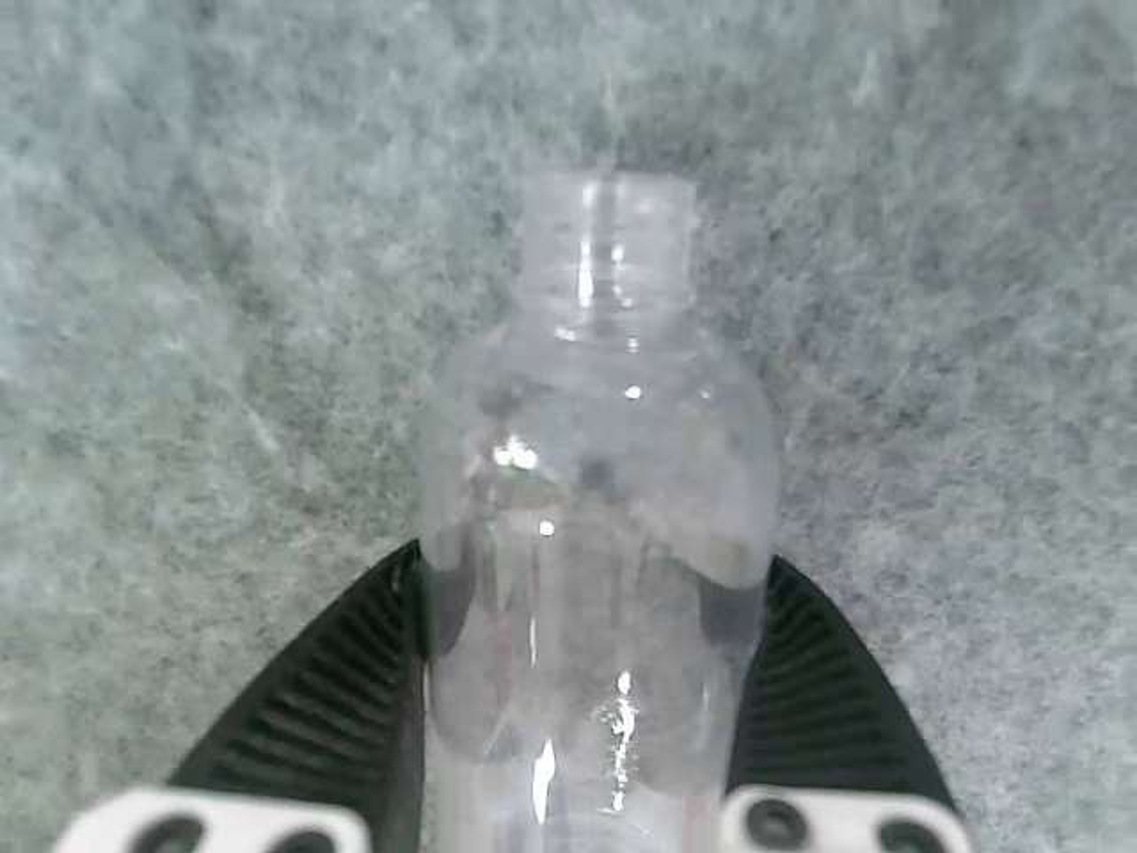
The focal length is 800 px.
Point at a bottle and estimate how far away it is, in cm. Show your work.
Pixel: (601, 445)
Opposite edges: (421, 512), (773, 512)
Span in pixels = 773 - 421 = 352 px
Actual span ≈ 5.4 cm
Distance from the camera = focal length * actual span / span in pixels = 800 * 5.4 / 352 = 12.3 cm
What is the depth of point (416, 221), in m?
0.112
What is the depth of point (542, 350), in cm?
11.0
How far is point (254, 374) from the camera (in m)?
0.118
